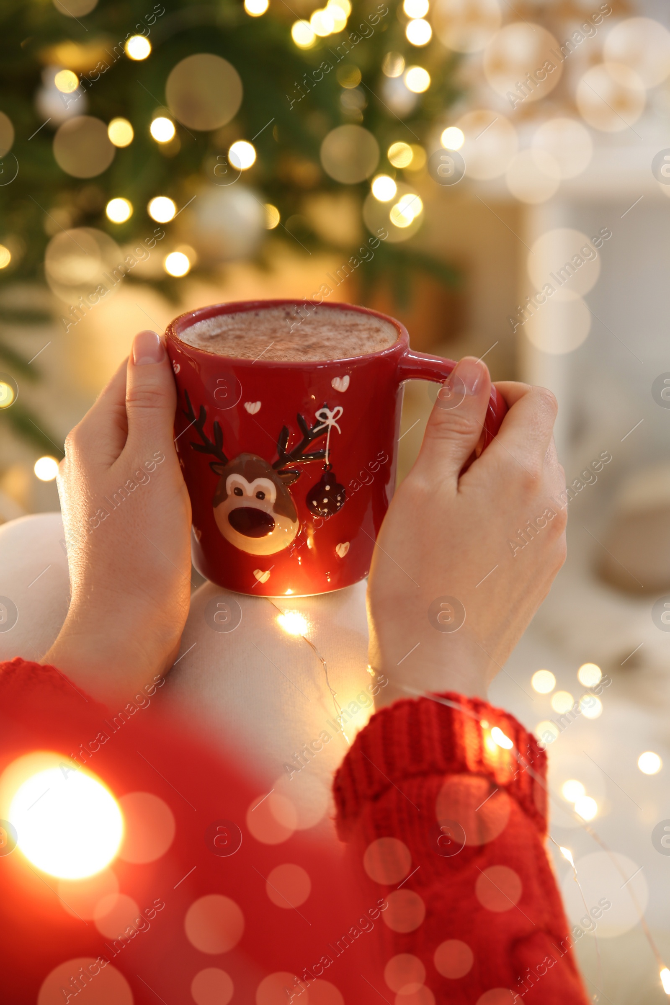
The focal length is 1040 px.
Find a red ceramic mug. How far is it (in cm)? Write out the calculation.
Position in the image: (293, 454)
Edges: (230, 587), (359, 310)
Apparent span = √((359 − 230)² + (587 − 310)²) = 306 px
Real span ≈ 11.0 cm
Depth = focal length × real span ÷ apparent span = 1040 × 11.0 ÷ 306 = 37.4 cm
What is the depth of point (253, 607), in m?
0.397
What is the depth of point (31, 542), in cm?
43.3
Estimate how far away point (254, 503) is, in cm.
37.2
